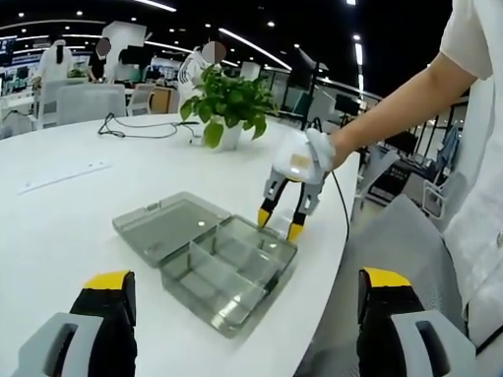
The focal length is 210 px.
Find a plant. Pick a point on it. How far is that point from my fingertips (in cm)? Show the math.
Where the fingertips would meet: at (250, 279), depth ≈ 11.6 cm
Plant: at (238, 99), depth ≈ 64.9 cm
Ahead = object depth - fingertip depth = 64.9 - 11.6 = 53.3 cm
Right of the fingertips ≈ -2.3 cm
Down from the fingertips ≈ -33.0 cm
Straight-line distance = √(ahead² + right² + down²) = √(53.3² + (-2.3)² + (-33.0)²) = 62.7 cm
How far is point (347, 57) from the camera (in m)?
3.920
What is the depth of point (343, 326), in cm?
20.0
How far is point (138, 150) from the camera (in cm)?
60.8
